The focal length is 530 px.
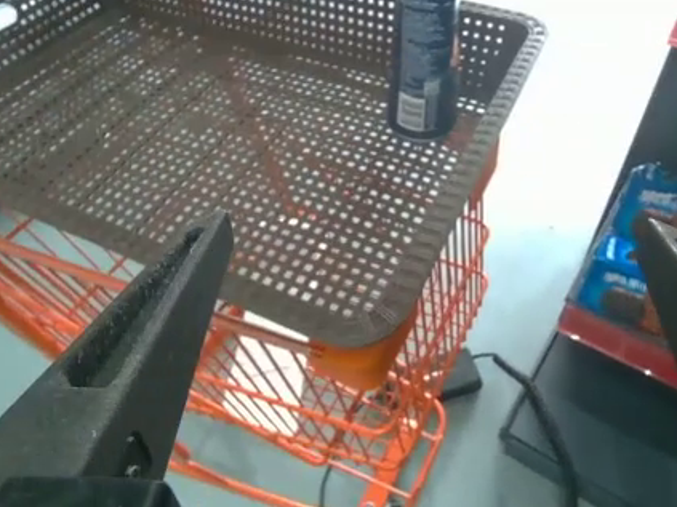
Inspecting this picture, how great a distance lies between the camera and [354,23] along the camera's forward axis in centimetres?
48.5

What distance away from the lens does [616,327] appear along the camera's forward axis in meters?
0.595

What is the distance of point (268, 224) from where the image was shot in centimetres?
38.7

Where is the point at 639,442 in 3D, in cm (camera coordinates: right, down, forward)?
(49.0, 30.8, 81.0)

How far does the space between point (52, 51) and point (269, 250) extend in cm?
35.9

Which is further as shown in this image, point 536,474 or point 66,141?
point 536,474

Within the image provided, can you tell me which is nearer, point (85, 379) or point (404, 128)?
point (85, 379)

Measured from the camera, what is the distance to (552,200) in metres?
1.198

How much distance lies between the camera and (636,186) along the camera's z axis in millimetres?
597

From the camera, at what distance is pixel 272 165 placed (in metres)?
0.428

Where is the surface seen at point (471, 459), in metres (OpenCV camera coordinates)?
(0.234, 0.364, 0.906)

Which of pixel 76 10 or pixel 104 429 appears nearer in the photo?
pixel 104 429

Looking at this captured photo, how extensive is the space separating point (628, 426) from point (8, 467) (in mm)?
956

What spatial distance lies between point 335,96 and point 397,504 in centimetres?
70.2

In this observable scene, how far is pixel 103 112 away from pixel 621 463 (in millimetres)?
859

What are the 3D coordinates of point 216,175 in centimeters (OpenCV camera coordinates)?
(-9.5, -6.2, 42.6)

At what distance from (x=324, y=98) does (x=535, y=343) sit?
71.9cm

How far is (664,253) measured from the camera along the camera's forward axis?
0.351ft

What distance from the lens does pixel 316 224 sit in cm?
38.4

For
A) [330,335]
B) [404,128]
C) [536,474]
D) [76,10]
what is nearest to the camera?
[330,335]

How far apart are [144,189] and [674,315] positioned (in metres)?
0.392

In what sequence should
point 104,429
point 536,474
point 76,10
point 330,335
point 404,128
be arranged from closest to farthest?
point 104,429 → point 330,335 → point 404,128 → point 76,10 → point 536,474

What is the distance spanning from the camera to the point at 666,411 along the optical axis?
83.4cm
